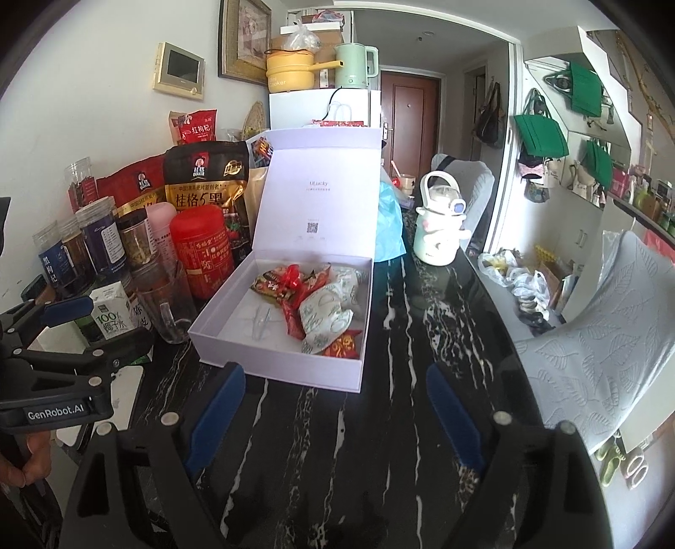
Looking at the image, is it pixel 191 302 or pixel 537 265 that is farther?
pixel 537 265

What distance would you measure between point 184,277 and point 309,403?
0.24m

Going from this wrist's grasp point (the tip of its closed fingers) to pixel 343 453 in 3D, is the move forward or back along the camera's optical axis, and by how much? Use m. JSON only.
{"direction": "forward", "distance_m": 0.102}

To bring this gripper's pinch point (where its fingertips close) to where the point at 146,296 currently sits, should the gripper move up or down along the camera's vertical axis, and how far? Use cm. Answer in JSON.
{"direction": "up", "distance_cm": 3.1}

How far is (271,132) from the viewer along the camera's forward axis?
424 millimetres

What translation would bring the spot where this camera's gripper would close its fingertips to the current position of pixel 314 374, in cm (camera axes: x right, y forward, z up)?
(-2.4, 15.9, -5.8)

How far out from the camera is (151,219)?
1.176 ft

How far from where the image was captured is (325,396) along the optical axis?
29.0cm

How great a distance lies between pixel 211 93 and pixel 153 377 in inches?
34.52

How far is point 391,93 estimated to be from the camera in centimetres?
296.3

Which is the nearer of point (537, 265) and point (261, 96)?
point (261, 96)

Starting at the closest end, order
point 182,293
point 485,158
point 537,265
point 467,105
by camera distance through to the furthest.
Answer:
point 182,293 → point 537,265 → point 485,158 → point 467,105

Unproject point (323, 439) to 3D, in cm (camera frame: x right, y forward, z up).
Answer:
(-1.1, 24.4, -15.6)

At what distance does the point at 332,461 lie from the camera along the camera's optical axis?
224 mm

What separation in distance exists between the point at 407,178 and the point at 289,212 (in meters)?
0.68

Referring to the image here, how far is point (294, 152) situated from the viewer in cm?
46.3

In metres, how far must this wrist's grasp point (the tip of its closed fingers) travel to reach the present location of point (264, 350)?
0.17

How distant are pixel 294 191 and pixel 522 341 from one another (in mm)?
819

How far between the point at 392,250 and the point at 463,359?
28.8 cm

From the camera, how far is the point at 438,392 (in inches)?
3.80

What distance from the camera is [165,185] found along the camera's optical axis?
0.46 meters

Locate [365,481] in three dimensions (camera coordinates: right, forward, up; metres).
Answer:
(0.031, 0.205, -0.186)

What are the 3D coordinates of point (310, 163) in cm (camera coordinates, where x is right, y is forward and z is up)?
(-4.6, 45.6, 24.9)

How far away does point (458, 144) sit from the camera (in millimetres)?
2703

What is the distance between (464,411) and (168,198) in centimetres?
62.0

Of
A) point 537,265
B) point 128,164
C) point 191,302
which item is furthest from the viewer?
point 537,265

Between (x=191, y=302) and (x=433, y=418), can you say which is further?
(x=191, y=302)
